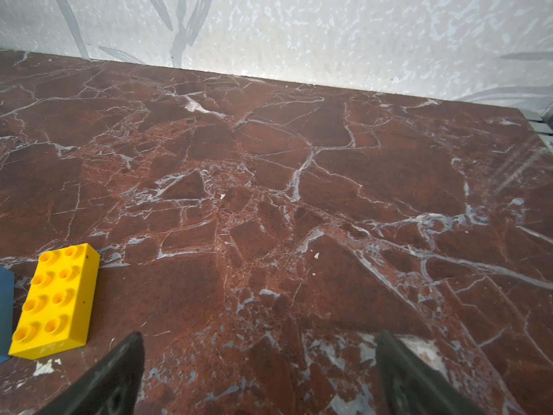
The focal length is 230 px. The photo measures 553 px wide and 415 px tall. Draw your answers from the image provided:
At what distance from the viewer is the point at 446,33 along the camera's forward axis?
33.6 centimetres

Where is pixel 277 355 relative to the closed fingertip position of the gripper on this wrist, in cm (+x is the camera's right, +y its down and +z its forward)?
(0.7, 3.7, 5.5)

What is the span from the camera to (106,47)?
42.6 cm

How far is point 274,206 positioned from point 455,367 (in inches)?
6.38

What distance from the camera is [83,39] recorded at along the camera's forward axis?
42.3 centimetres

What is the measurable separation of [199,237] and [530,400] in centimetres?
23.4

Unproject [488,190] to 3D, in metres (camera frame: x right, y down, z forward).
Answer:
(0.210, -0.015, 0.249)

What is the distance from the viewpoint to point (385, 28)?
0.34m

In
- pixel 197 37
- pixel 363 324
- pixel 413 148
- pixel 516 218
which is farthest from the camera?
pixel 197 37

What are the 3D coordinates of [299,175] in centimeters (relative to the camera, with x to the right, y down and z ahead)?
(2.3, -3.1, 24.8)

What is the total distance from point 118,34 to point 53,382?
50.6 cm

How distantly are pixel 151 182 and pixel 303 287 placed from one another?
0.585ft

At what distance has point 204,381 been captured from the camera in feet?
0.45

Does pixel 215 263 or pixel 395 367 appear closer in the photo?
pixel 395 367

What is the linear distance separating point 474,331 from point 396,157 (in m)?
0.17

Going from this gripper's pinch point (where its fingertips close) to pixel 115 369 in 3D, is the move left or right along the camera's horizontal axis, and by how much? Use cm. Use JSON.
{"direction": "left", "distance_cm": 4.5}

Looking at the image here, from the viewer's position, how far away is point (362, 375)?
0.15m

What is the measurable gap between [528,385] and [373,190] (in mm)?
156

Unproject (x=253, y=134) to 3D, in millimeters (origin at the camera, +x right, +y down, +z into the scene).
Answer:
(-29, -85, 287)

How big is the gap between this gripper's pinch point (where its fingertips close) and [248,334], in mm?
68

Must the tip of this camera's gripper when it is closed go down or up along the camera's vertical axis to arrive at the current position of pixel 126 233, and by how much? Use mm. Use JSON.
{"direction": "up", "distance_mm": 30}

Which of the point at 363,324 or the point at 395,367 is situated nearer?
the point at 395,367

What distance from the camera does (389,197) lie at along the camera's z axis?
0.24 meters

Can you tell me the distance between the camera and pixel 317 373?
0.477ft

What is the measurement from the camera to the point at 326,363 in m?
0.15

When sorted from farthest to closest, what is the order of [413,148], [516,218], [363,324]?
[413,148] → [516,218] → [363,324]

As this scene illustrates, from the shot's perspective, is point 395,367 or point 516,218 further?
point 516,218
